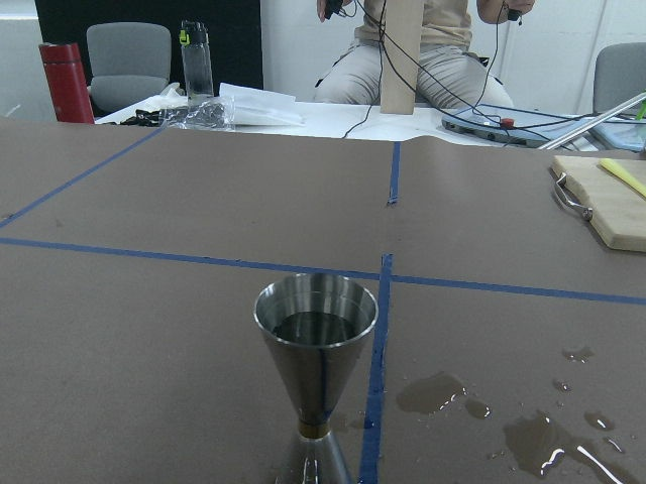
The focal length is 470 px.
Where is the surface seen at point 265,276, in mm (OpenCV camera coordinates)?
(-50, 28, 408)

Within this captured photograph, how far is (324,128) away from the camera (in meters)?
1.188

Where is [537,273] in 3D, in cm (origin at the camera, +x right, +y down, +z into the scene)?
(18.9, 2.6, 41.4)

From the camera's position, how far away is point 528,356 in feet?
1.061

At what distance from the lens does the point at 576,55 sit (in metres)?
2.374

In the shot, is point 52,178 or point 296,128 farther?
point 296,128

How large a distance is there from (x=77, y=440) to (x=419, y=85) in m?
1.593

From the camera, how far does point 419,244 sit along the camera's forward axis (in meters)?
0.460

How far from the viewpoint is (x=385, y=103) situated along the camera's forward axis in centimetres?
130.8

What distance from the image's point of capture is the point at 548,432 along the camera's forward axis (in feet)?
0.881

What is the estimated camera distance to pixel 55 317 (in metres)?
0.358

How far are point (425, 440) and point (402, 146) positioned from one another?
1.750 feet

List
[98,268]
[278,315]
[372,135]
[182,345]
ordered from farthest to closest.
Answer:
[372,135]
[98,268]
[182,345]
[278,315]

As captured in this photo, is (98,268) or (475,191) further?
(475,191)

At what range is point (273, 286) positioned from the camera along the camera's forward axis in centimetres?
18.9

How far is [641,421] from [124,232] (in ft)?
1.490

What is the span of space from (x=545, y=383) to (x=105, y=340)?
301 millimetres

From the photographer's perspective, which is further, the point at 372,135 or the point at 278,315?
the point at 372,135

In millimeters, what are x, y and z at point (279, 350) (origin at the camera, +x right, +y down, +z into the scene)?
(-16, 38, 168)

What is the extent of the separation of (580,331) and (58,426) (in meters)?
0.355

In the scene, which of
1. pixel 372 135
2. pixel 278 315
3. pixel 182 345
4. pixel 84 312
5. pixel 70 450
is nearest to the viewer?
pixel 278 315

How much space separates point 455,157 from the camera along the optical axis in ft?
2.251

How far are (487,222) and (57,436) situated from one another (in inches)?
16.74
